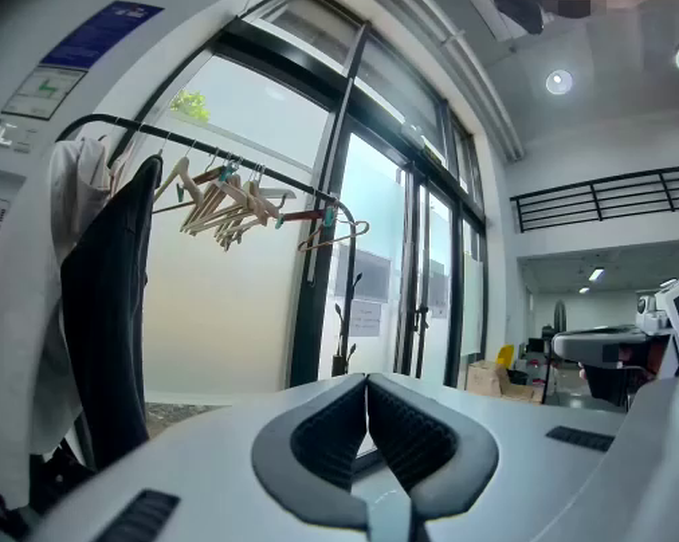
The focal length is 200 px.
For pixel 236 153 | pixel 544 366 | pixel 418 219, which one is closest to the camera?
pixel 236 153

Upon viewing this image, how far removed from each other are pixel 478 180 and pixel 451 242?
68.72 inches

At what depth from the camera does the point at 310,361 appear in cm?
91.1

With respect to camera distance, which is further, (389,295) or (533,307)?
(533,307)

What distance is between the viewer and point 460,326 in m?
1.73

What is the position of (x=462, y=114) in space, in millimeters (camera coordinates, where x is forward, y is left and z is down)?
(2530, -1974, -2664)

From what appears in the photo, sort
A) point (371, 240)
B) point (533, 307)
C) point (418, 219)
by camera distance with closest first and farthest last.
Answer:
point (371, 240) → point (418, 219) → point (533, 307)

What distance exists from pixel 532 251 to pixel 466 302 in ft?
7.21

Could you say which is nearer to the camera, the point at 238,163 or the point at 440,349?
the point at 238,163

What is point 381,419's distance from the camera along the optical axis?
8.6 cm

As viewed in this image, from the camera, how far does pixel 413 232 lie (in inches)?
56.26

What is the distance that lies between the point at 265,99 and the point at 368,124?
29.65 inches

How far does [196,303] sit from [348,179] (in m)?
1.05

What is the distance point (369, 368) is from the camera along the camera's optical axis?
1157 millimetres

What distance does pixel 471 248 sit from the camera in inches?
88.02

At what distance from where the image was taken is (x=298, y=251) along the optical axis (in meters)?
0.99

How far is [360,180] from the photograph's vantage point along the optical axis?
4.120 feet

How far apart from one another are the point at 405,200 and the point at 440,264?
0.69 metres

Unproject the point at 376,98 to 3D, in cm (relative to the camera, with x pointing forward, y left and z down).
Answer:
(137.6, -27.0, -144.4)

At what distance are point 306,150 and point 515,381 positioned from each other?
290.4cm

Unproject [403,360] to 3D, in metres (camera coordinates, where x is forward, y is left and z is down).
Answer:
(1.271, -0.429, 0.617)

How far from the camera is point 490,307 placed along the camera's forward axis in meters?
2.24

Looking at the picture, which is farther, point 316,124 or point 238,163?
point 316,124
